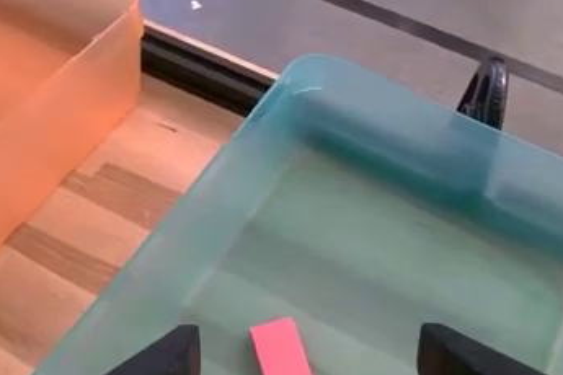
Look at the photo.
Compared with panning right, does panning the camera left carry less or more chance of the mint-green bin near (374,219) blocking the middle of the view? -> Less.
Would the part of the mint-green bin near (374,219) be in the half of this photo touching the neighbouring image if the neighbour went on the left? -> No.
